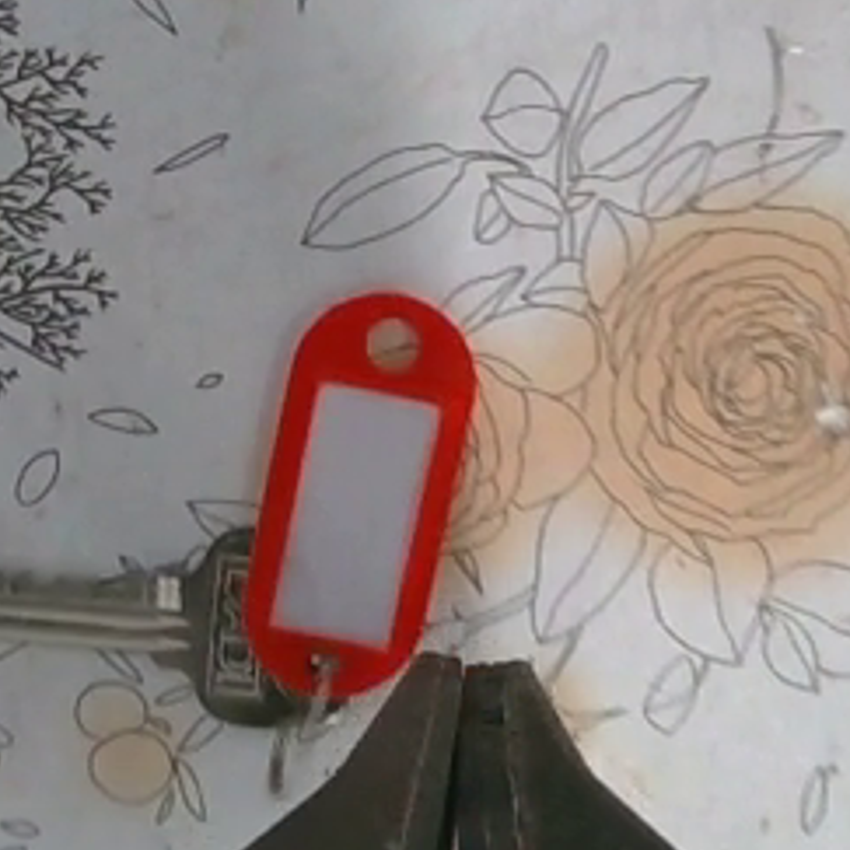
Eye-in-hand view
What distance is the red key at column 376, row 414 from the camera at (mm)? About 159 mm.
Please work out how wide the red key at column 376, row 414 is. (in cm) About 2.1 cm across.
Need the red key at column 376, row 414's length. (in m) Roughly 0.048 m.
